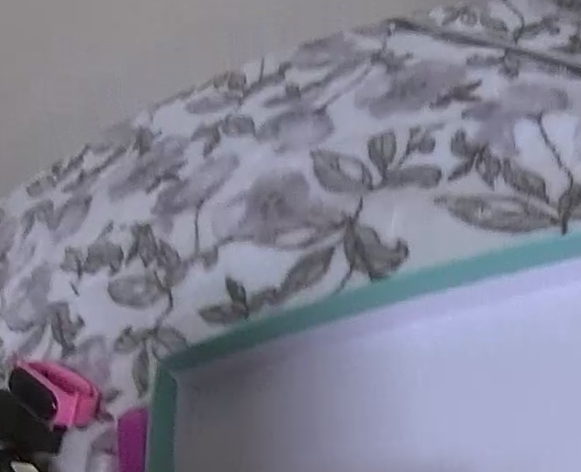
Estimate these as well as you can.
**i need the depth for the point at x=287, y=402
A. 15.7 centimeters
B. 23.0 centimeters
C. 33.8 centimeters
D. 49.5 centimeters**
B

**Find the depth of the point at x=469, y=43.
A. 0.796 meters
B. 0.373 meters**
B

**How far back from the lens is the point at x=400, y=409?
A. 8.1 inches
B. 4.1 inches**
A

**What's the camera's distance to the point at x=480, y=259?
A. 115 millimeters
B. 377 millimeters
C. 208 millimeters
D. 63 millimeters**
C

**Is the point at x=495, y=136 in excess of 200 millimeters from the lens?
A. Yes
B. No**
A

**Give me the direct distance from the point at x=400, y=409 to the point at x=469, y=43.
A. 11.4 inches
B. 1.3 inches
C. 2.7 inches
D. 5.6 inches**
A

